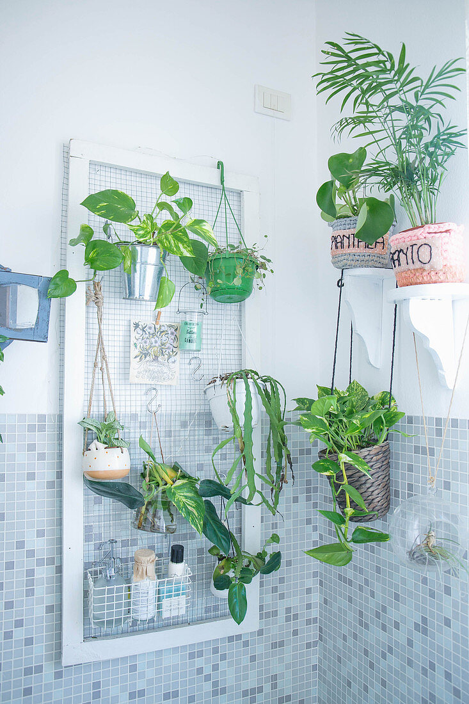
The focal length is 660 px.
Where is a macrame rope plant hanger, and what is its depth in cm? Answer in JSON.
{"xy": [100, 364], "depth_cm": 174.7}
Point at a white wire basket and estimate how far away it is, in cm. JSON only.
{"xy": [137, 600], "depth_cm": 164.4}
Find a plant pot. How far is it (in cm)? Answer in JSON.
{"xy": [368, 484], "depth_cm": 159.3}
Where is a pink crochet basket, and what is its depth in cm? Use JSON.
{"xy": [428, 255], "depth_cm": 142.9}
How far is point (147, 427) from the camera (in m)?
1.793
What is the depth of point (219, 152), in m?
1.962
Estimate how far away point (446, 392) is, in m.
1.585
